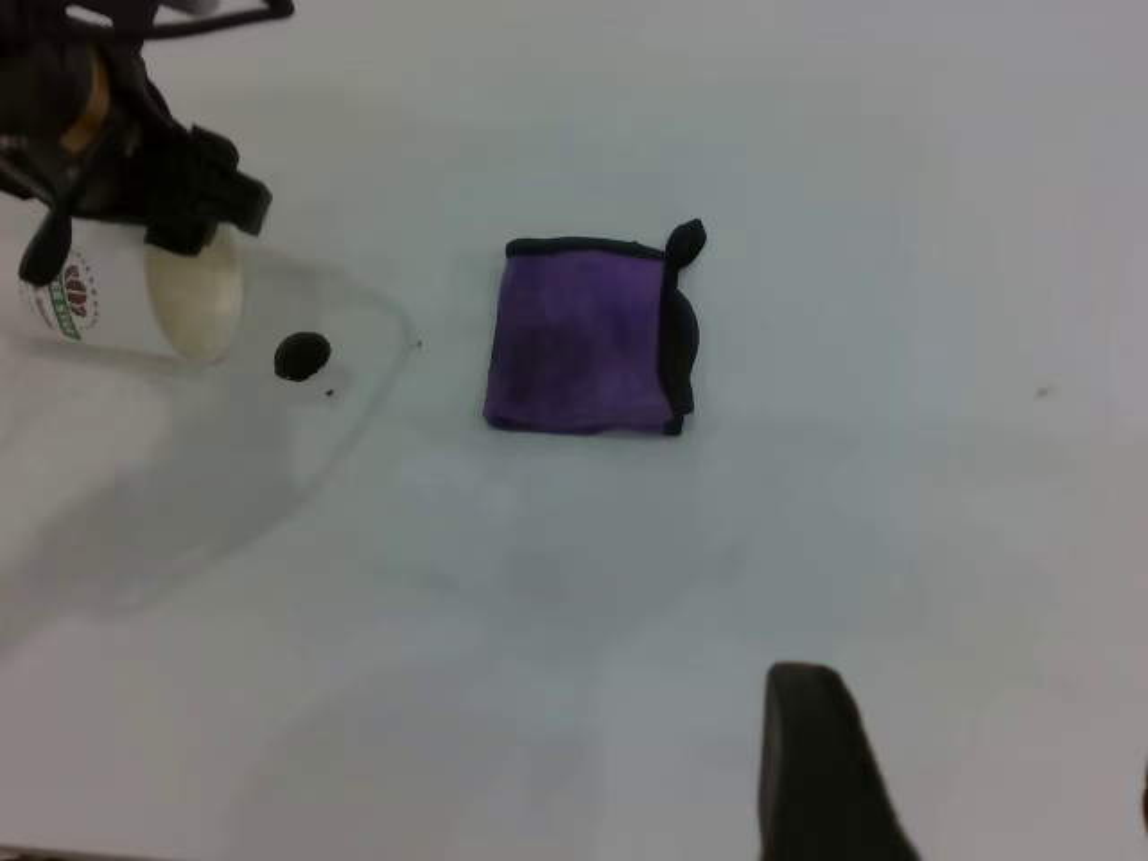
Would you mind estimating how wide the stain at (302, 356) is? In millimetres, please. ~30mm
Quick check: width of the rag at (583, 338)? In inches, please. ~4.4in
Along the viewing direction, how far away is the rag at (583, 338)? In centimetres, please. ~58.6cm
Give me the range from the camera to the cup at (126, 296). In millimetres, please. ~573mm
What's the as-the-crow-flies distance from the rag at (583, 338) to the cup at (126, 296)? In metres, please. ~0.240m
